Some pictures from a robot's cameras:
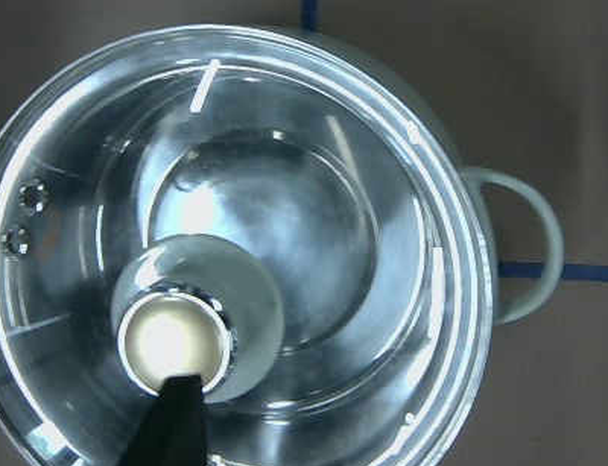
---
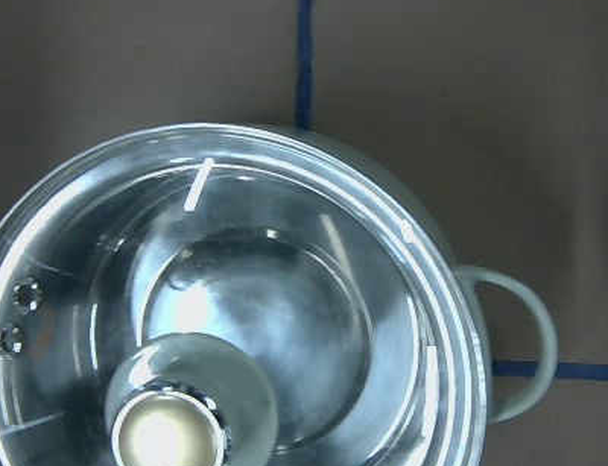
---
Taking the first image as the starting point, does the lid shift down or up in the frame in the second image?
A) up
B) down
B)
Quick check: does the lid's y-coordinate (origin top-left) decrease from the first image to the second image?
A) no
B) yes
A)
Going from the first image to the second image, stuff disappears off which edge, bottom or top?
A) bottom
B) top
A)
